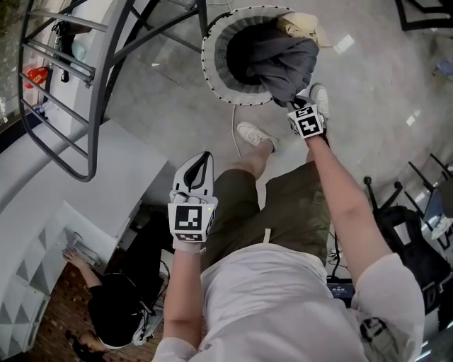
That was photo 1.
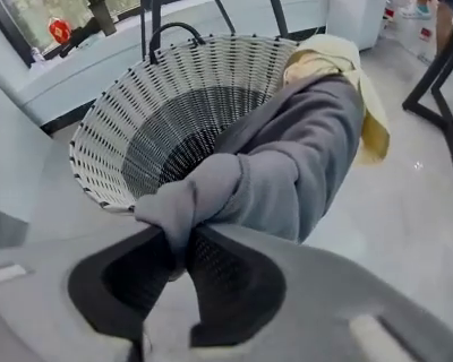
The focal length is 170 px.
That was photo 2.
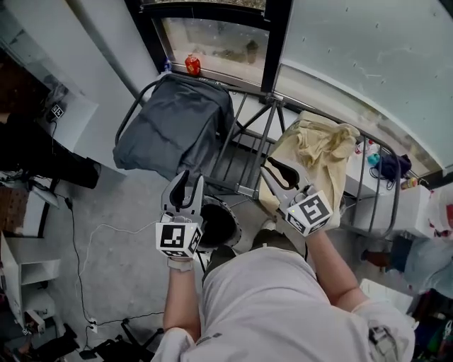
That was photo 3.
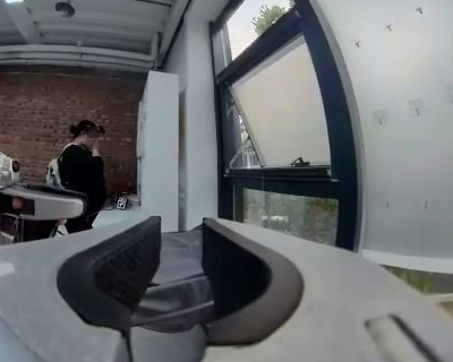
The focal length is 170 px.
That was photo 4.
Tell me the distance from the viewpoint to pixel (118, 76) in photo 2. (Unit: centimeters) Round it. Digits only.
67

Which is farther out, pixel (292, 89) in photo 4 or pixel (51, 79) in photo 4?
pixel (51, 79) in photo 4

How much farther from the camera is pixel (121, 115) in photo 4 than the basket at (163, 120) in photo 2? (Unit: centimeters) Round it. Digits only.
135

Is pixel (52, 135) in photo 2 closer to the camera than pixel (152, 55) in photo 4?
Yes.

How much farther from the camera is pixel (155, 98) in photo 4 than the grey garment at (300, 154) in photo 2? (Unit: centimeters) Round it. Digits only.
91

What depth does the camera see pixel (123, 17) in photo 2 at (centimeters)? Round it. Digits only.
57

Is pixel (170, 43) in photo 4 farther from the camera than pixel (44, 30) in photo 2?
Yes.

